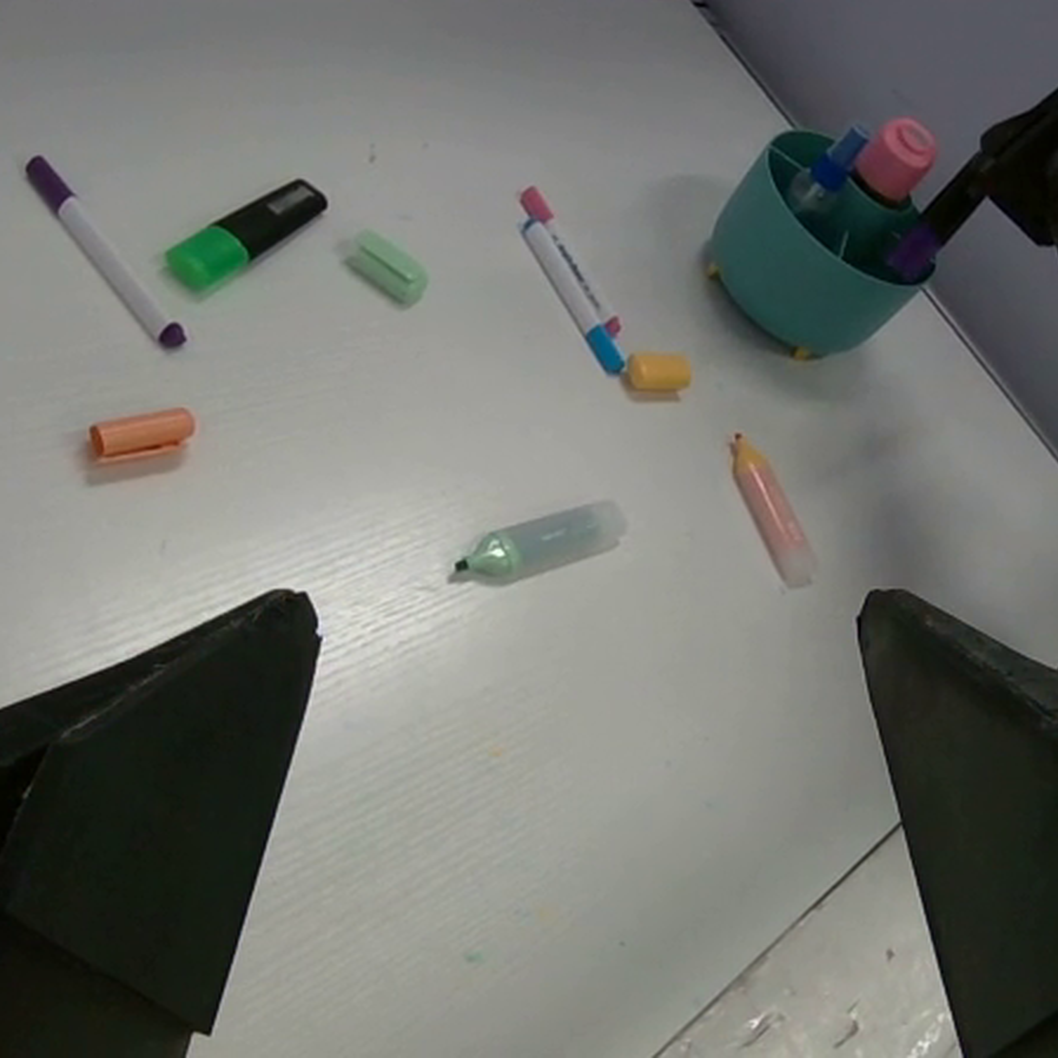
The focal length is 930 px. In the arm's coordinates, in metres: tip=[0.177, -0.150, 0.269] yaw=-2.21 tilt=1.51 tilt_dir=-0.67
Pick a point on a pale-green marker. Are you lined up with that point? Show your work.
Pale-green marker: at (538, 545)
Spot straight below the gripper: (294, 916)
Offset right in the picture ~ 0.085 m
Offset up in the picture ~ 0.182 m
Picture right, in the arm's axes = (cos(yaw), sin(yaw)) = (cos(-2.21), sin(-2.21)) = (-0.597, -0.803)
Picture up, in the arm's axes = (-sin(yaw), cos(yaw)) = (0.803, -0.597)
Move = offset right * picture right + offset up * picture up = 0.085 * (-0.597, -0.803) + 0.182 * (0.803, -0.597) = (0.095, -0.177) m
Goal = tip + move = (0.177, -0.150) + (0.095, -0.177) = (0.272, -0.327) m
Distance to move = sqrt(0.095**2 + (-0.177)**2) = 0.201 m
Lined up (within 0.02 m)? 0.201 >= 0.02, so no
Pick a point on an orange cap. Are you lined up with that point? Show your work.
Orange cap: at (147, 434)
Spot straight below the gripper: (294, 916)
Offset right in the picture ~ -0.101 m
Offset up in the picture ~ 0.181 m
Picture right, in the arm's axes = (cos(yaw), sin(yaw)) = (cos(-2.21), sin(-2.21)) = (-0.597, -0.803)
Picture up, in the arm's axes = (-sin(yaw), cos(yaw)) = (0.803, -0.597)
Move = offset right * picture right + offset up * picture up = -0.101 * (-0.597, -0.803) + 0.181 * (0.803, -0.597) = (0.206, -0.027) m
Goal = tip + move = (0.177, -0.150) + (0.206, -0.027) = (0.383, -0.177) m
Distance to move = sqrt(0.206**2 + (-0.027)**2) = 0.208 m
Lined up (within 0.02 m)? 0.208 >= 0.02, so no
